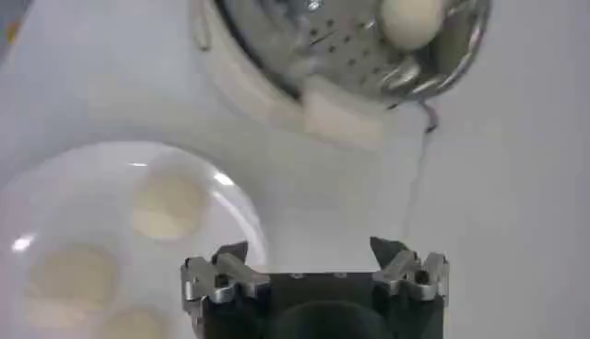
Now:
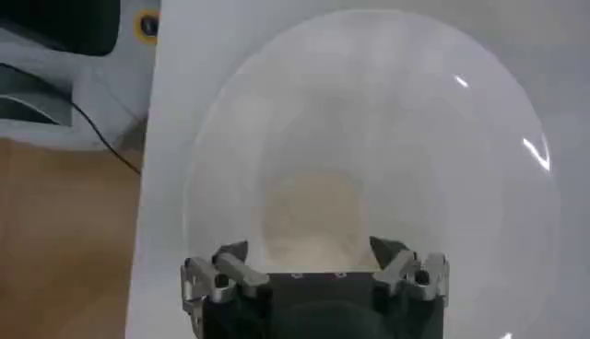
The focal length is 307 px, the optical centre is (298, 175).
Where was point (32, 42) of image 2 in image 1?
out of view
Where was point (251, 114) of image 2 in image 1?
[33, 200]
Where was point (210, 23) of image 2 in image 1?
[22, 120]
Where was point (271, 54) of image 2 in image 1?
[63, 160]
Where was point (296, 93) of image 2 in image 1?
[81, 189]
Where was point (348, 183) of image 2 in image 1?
[112, 261]
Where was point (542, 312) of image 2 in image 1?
out of view
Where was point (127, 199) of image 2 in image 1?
out of view
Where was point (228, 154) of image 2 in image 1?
[0, 227]
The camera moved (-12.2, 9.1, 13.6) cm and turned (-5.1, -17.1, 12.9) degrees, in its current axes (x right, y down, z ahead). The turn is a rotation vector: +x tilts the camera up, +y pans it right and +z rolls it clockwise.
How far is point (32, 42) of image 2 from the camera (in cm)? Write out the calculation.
Match in image 1: out of view, so can't triangulate
Depth by eye: about 69.1 cm
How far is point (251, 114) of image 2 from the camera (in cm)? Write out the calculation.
Match in image 1: (33, 200)
Lens distortion: small
Corrected for the turn = (33, 200) rotated by (5.1, 17.1, -12.9) degrees = (171, 210)
Parallax in y = 210 - 114 = 96 px
Pixels from centre = 210 - 175 = 35 px
Depth = (focal length * move down - pixels from centre * move ahead) / parallax = (307 * 9.1 - 35 * 13.6) / 96 = (2793.7 - 476) / 96 = 2317.7 / 96 = 24.1 cm
